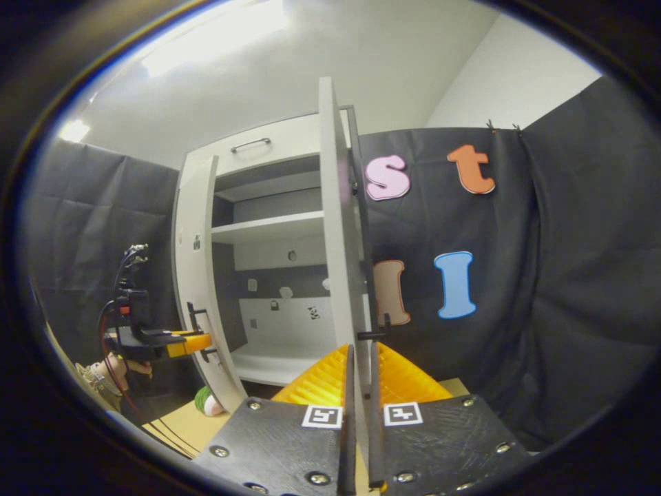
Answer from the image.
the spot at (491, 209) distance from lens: 59.8 centimetres
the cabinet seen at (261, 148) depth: 50.6 centimetres
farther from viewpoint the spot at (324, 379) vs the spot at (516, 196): the spot at (516, 196)
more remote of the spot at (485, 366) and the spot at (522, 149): the spot at (485, 366)
